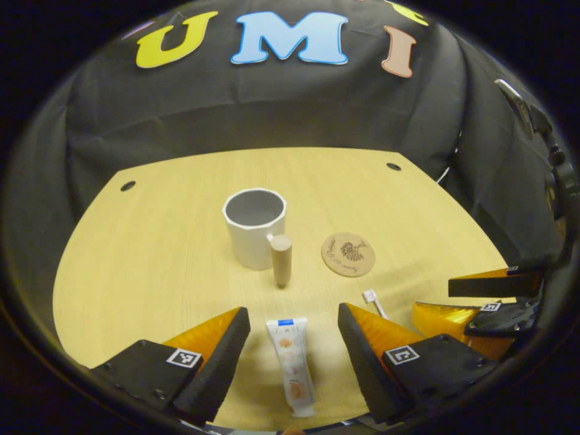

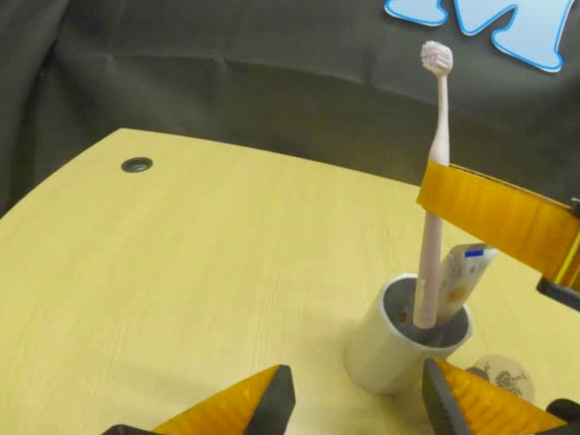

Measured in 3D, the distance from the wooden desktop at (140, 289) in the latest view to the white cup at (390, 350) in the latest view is 0.272 m.
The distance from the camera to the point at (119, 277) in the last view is 0.332 m.
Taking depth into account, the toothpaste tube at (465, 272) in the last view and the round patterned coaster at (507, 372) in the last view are 0.244 m apart.
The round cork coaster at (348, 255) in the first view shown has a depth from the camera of 0.310 m.
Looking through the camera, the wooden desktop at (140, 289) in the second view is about 0.324 m away.
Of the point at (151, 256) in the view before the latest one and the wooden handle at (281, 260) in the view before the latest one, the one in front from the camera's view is the wooden handle at (281, 260) in the view before the latest one.
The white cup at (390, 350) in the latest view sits 0.216 m from the camera.
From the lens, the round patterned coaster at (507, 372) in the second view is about 0.276 m away.
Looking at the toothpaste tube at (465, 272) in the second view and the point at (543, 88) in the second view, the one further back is the point at (543, 88) in the second view.
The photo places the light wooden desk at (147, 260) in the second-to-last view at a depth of 0.285 m.
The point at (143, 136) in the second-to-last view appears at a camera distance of 0.494 m.
